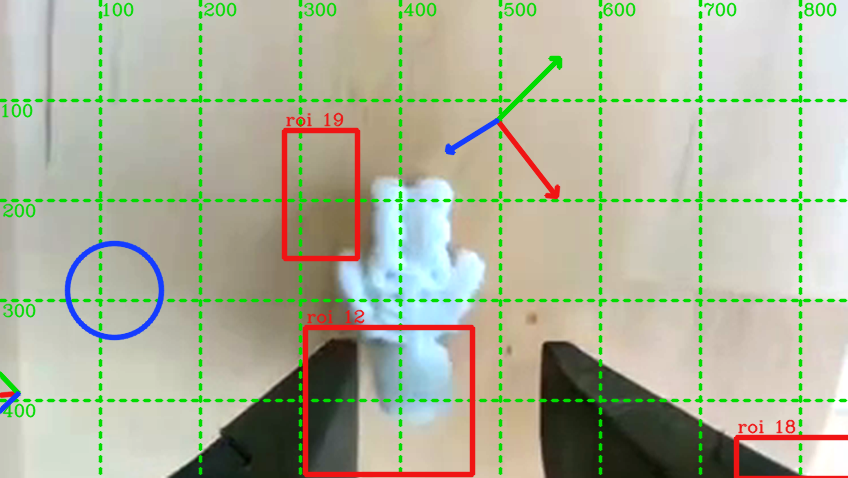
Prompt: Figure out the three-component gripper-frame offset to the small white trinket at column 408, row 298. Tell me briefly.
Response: 0.8 centimeters left, 1.4 centimeters up and 0.1 centimeters back.

